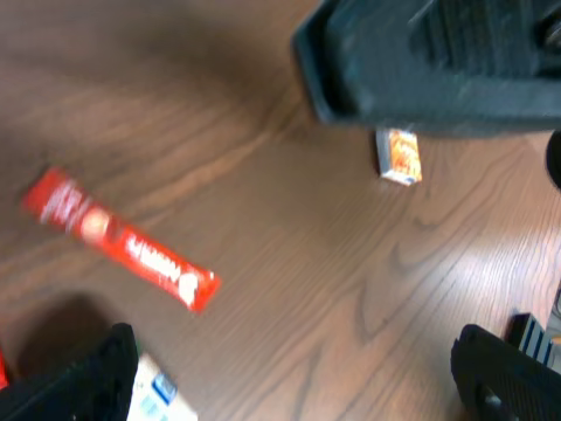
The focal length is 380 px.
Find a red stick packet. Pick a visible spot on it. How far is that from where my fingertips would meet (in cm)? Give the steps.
Where the fingertips would meet: at (289, 345), depth ≈ 9.5 cm
Red stick packet: at (60, 204), depth ≈ 28.5 cm
Ahead = object depth - fingertip depth = 28.5 - 9.5 = 19.0 cm
Right of the fingertips ≈ -17.5 cm
Down from the fingertips ≈ -3.9 cm
Straight-line distance = √(ahead² + right² + down²) = √(19.0² + (-17.5)² + (-3.9)²) = 26.1 cm
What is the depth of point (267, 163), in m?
0.40
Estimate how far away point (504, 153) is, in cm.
67.1
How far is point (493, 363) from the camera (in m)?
0.08
